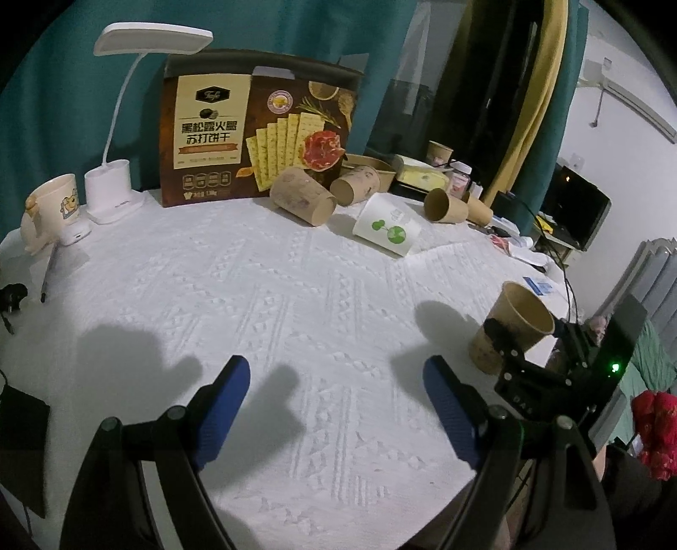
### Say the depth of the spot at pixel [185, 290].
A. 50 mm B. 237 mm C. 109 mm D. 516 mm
B. 237 mm

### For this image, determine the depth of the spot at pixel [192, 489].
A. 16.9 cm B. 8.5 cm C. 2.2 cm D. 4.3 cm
D. 4.3 cm

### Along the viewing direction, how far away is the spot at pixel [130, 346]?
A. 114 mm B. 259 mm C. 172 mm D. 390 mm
C. 172 mm

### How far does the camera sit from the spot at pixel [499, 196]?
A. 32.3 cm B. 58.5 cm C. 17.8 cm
B. 58.5 cm

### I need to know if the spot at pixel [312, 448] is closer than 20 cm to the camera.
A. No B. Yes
B. Yes

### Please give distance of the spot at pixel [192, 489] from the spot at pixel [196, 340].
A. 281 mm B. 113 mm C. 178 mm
C. 178 mm

